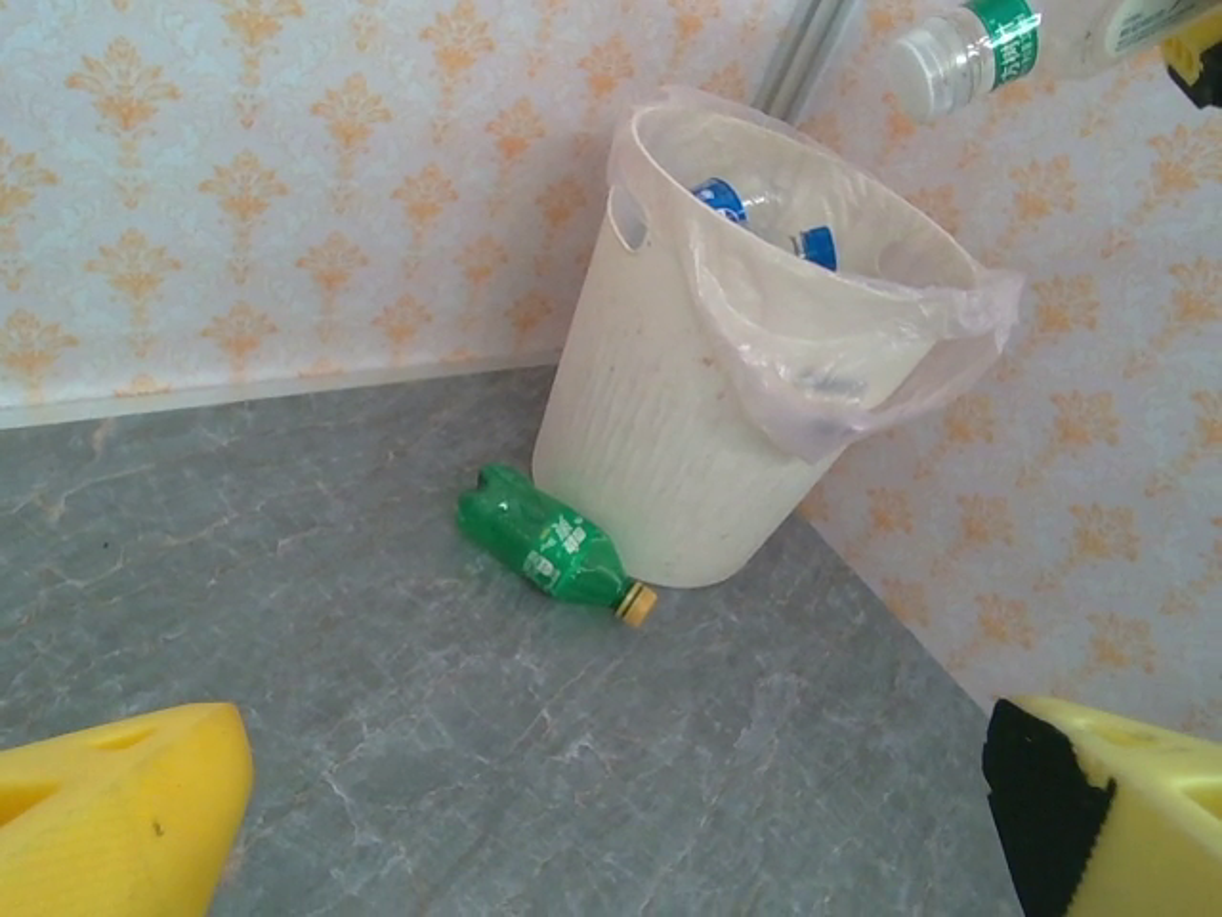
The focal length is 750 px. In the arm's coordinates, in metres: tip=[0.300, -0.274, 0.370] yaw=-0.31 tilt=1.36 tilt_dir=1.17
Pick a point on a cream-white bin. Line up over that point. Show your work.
Cream-white bin: at (646, 444)
Where the gripper would land: below the image
Offset right in the image ≈ 0.107 m
Offset up in the image ≈ 0.363 m
Image right, in the arm's axes = (cos(yaw), sin(yaw)) = (cos(-0.31), sin(-0.31)) = (0.952, -0.305)
Image up, in the arm's axes = (-sin(yaw), cos(yaw)) = (0.305, 0.952)
Move = offset right · image right + offset up · image up = 0.107 · (0.952, -0.305) + 0.363 · (0.305, 0.952) = (0.213, 0.313) m
Goal = tip + move = (0.300, -0.274) + (0.213, 0.313) = (0.513, 0.039) m
Distance to move = √(0.213² + 0.313²) = 0.379 m
Already lined up (within 0.02 m)? 0.379 ≥ 0.02, so no
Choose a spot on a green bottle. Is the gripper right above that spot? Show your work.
Green bottle: at (524, 526)
Where the gripper would land: below the image
Offset right in the image ≈ 0.046 m
Offset up in the image ≈ 0.337 m
Image right, in the arm's axes = (cos(yaw), sin(yaw)) = (cos(-0.31), sin(-0.31)) = (0.952, -0.305)
Image up, in the arm's axes = (-sin(yaw), cos(yaw)) = (0.305, 0.952)
Move = offset right · image right + offset up · image up = 0.046 · (0.952, -0.305) + 0.337 · (0.305, 0.952) = (0.147, 0.307) m
Goal = tip + move = (0.300, -0.274) + (0.147, 0.307) = (0.447, 0.033) m
Distance to move = √(0.147² + 0.307²) = 0.340 m
Lined up (within 0.02 m)? 0.340 ≥ 0.02, so no
